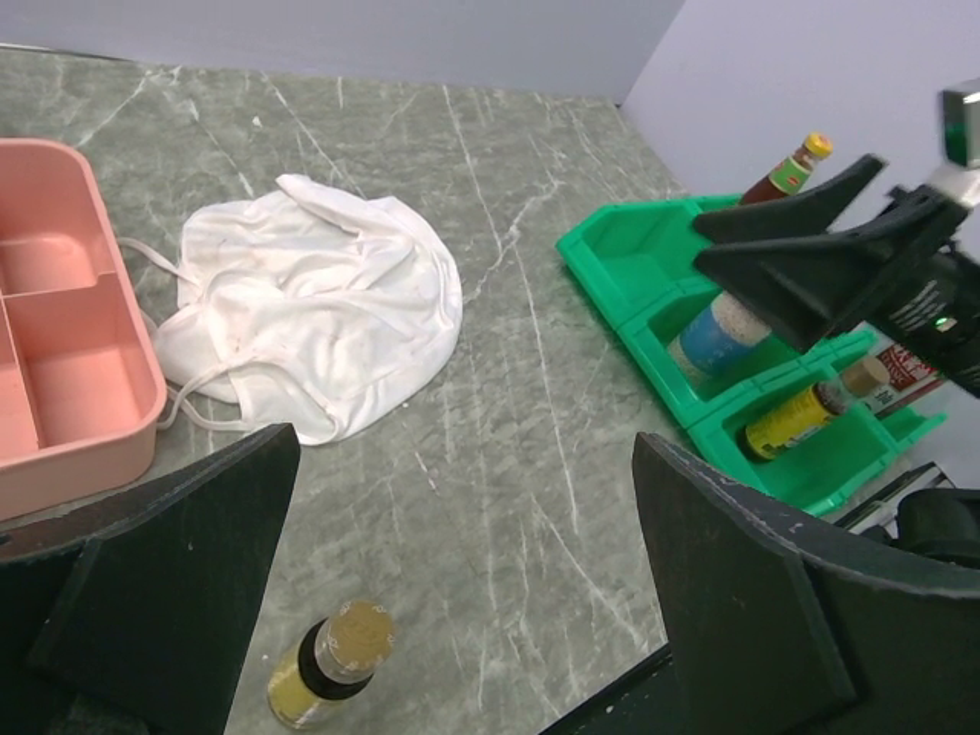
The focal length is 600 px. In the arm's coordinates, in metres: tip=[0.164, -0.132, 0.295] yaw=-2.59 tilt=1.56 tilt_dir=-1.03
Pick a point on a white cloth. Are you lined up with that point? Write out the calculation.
White cloth: at (322, 294)
Where the gripper would land, going straight down: (345, 600)
Offset right in the image ≈ -0.037 m
Offset up in the image ≈ 0.273 m
Image right, in the arm's axes = (cos(yaw), sin(yaw)) = (cos(-2.59), sin(-2.59)) = (-0.852, -0.524)
Image up, in the arm's axes = (-sin(yaw), cos(yaw)) = (0.524, -0.852)
Move = offset right × image right + offset up × image up = -0.037 × (-0.852, -0.524) + 0.273 × (0.524, -0.852) = (0.175, -0.213) m
Target = tip + move = (0.164, -0.132) + (0.175, -0.213) = (0.339, -0.345) m
Distance to move = √(0.175² + (-0.213)²) = 0.276 m
Lined up (within 0.02 m)? 0.276 ≥ 0.02, so no
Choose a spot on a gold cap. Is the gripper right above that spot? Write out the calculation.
Gold cap: at (362, 628)
Where the gripper would land, going straight down: (345, 600)
Offset right in the image ≈ 0.008 m
Offset up in the image ≈ -0.011 m
Image right, in the arm's axes = (cos(yaw), sin(yaw)) = (cos(-2.59), sin(-2.59)) = (-0.852, -0.524)
Image up, in the arm's axes = (-sin(yaw), cos(yaw)) = (0.524, -0.852)
Move = offset right × image right + offset up × image up = 0.008 × (-0.852, -0.524) + (-0.011) × (0.524, -0.852) = (-0.013, 0.005) m
Target = tip + move = (0.164, -0.132) + (-0.013, 0.005) = (0.151, -0.127) m
Distance to move = √((-0.013)² + 0.005²) = 0.014 m
Lined up (within 0.02 m)? 0.014 < 0.02, so yes
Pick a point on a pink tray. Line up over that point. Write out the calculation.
Pink tray: at (83, 391)
Where the gripper would land, going straight down: (345, 600)
Offset right in the image ≈ -0.171 m
Offset up in the image ≈ 0.156 m
Image right, in the arm's axes = (cos(yaw), sin(yaw)) = (cos(-2.59), sin(-2.59)) = (-0.852, -0.524)
Image up, in the arm's axes = (-sin(yaw), cos(yaw)) = (0.524, -0.852)
Move = offset right × image right + offset up × image up = -0.171 × (-0.852, -0.524) + 0.156 × (0.524, -0.852) = (0.227, -0.043) m
Target = tip + move = (0.164, -0.132) + (0.227, -0.043) = (0.391, -0.175) m
Distance to move = √(0.227² + (-0.043)²) = 0.231 m
Lined up before the move (within 0.02 m)? 0.231 ≥ 0.02, so no
